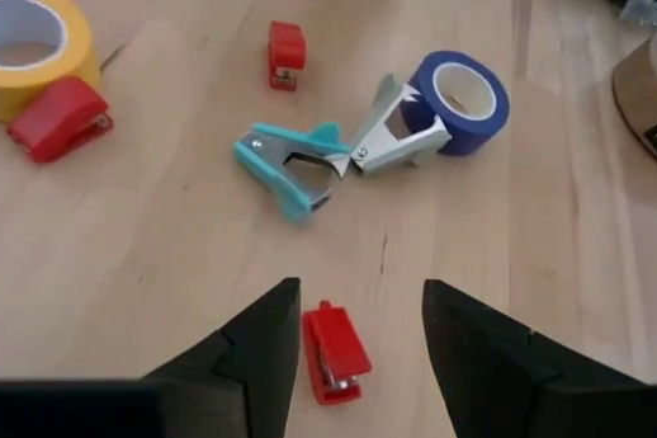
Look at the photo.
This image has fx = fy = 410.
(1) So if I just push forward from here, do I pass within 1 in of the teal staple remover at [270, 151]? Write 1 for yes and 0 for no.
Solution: 0
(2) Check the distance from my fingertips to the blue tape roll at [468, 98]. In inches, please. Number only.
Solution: 7.2
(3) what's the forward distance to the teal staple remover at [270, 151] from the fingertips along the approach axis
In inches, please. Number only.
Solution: 4.1
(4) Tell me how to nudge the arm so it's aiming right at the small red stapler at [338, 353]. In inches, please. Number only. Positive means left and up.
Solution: [0.2, -1.8]
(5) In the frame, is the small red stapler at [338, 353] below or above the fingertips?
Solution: below
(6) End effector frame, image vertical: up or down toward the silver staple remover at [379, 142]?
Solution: up
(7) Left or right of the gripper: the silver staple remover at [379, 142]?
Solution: right
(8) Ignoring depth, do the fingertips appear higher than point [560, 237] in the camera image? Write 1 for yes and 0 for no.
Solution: 0
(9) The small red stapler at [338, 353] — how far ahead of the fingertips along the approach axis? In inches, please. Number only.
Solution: 1.4
